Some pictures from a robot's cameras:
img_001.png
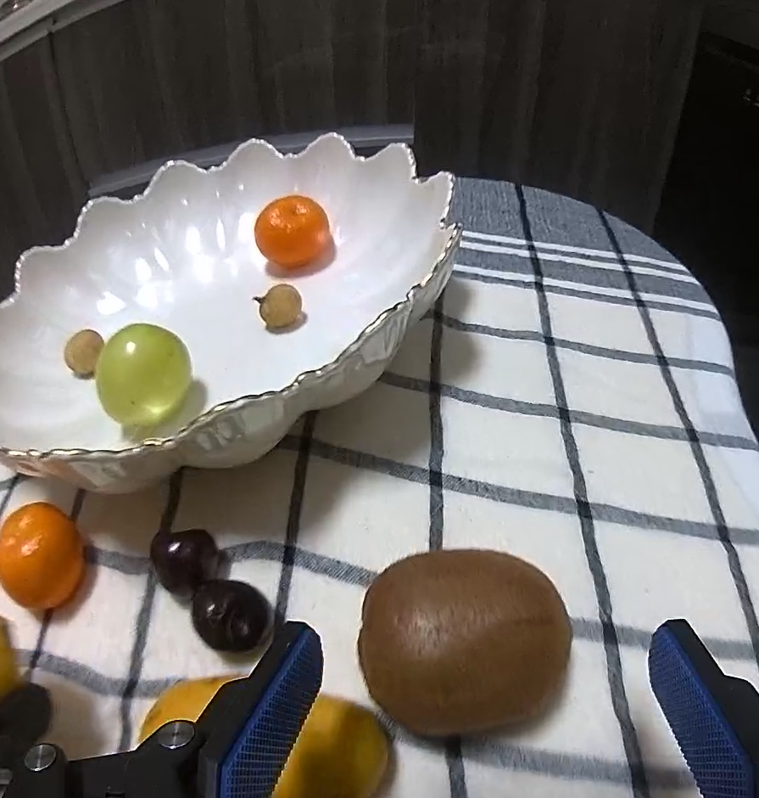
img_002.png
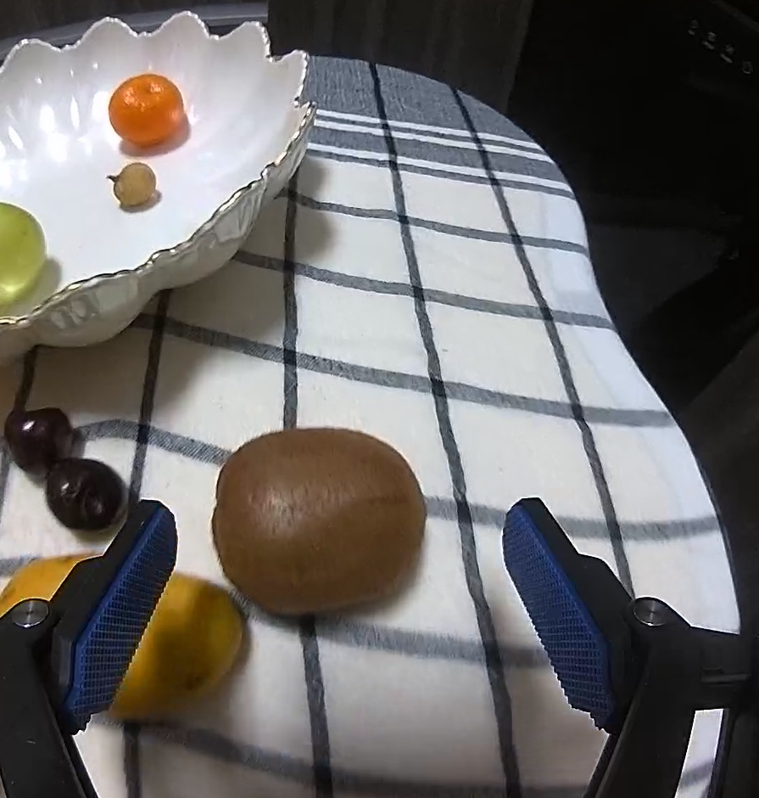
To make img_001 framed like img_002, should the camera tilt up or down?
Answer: down
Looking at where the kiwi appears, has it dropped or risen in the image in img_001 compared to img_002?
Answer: dropped
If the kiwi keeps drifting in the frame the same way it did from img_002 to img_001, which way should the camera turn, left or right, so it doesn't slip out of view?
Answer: right
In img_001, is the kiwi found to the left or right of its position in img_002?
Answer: right
